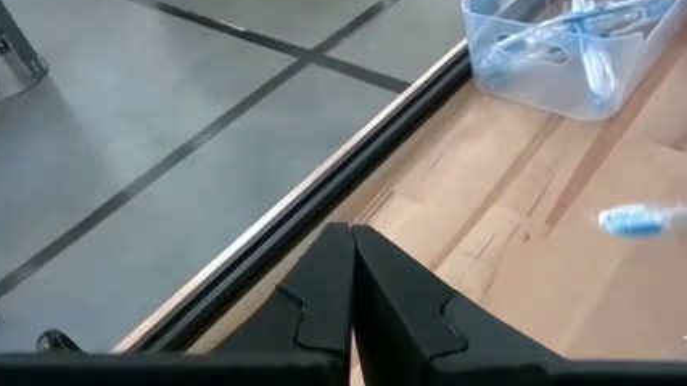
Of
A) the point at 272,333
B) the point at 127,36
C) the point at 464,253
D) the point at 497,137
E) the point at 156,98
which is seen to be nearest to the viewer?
the point at 272,333

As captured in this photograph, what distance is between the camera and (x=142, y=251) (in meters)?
1.622

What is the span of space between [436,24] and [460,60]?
191.2cm

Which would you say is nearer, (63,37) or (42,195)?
(42,195)

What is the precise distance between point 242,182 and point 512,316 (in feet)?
4.996

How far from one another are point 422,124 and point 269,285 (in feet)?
0.651

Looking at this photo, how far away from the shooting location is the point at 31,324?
1.487 metres

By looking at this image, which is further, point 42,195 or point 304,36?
point 304,36

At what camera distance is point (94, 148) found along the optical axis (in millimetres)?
2094

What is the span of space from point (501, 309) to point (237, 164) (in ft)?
5.239

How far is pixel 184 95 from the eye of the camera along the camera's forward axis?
2.258 m

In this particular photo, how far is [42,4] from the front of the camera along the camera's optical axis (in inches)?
134.85

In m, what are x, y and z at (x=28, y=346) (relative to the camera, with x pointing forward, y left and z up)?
(1.427, 0.895, -0.437)

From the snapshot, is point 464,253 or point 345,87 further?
point 345,87

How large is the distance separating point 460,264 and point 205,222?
1.415 meters

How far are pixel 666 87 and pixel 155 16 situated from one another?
301.1 cm

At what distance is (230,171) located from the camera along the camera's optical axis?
1.830 metres

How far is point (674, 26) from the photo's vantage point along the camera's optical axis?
18.18 inches

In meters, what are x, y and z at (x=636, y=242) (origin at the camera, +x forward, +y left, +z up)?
(0.347, -0.186, -0.031)

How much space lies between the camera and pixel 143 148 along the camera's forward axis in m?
2.028

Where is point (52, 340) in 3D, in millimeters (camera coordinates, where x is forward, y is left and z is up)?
(329, 190, -96)

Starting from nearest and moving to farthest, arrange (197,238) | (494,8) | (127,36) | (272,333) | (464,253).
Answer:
(272,333) < (464,253) < (494,8) < (197,238) < (127,36)

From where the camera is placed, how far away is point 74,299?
5.006 feet
